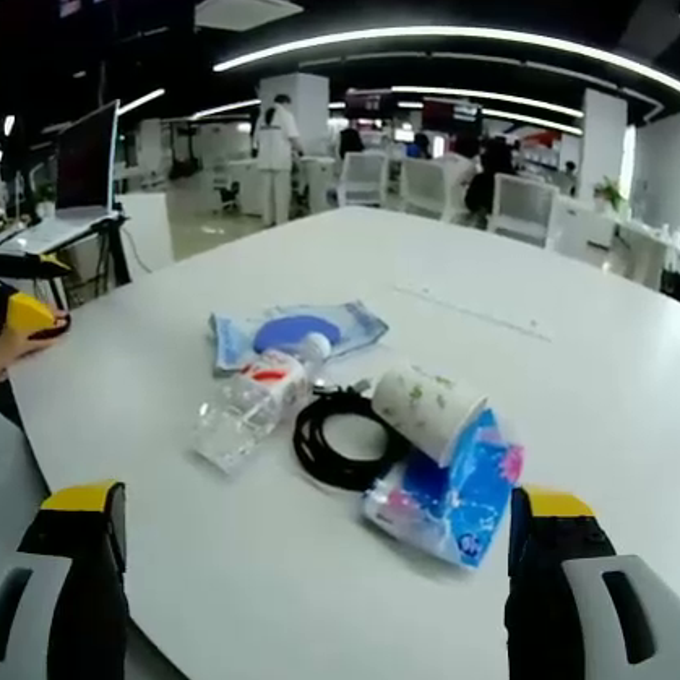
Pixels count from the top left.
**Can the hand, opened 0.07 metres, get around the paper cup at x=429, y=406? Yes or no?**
Yes

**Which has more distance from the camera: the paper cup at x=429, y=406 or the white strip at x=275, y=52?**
The white strip

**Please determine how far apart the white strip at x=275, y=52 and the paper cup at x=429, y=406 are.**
5.45 metres

